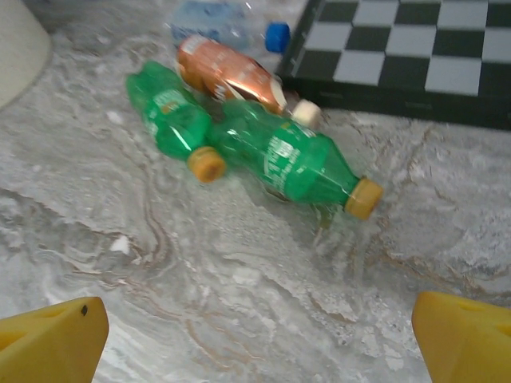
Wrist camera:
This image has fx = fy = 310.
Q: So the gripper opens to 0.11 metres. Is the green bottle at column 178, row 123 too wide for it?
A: no
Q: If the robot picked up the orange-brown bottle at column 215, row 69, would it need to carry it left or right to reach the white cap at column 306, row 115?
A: right
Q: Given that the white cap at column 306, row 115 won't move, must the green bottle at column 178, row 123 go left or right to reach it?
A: right
